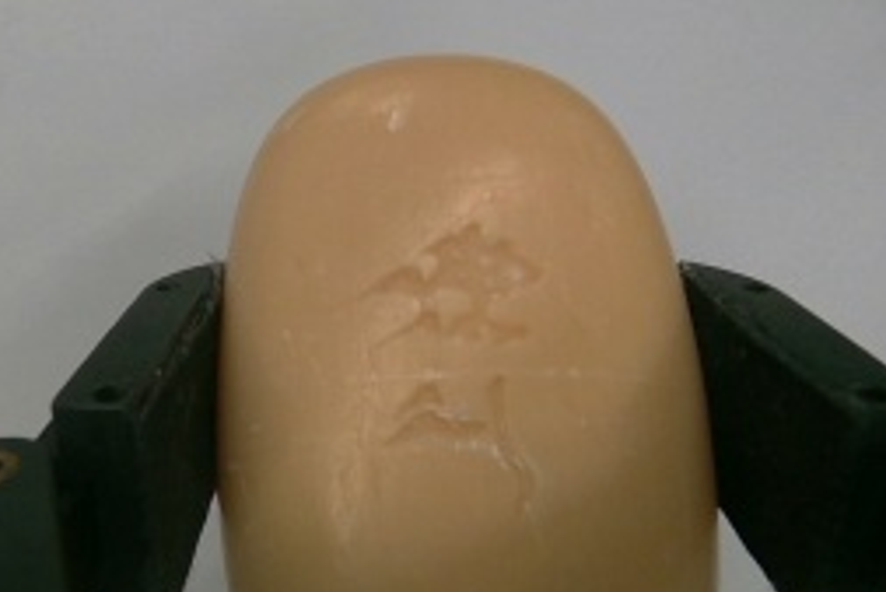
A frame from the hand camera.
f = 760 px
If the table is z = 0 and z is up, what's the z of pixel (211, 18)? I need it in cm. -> Approx. 0 centimeters
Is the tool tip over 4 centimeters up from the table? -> Yes
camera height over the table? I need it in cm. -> Approx. 16 centimeters
